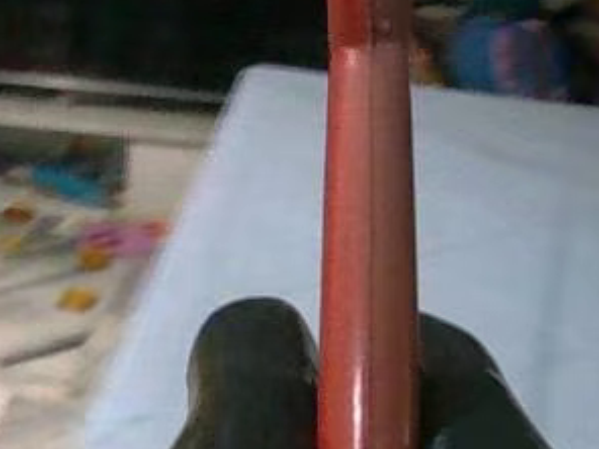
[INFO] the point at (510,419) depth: 68 millimetres
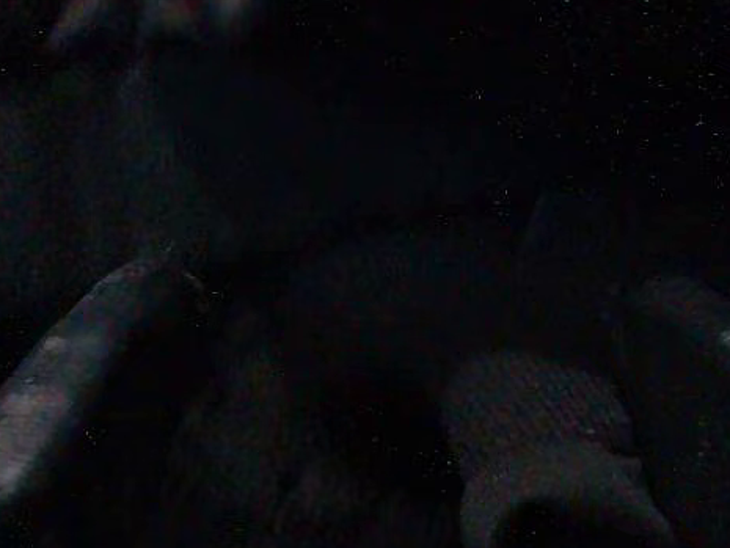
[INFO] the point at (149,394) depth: 73 millimetres
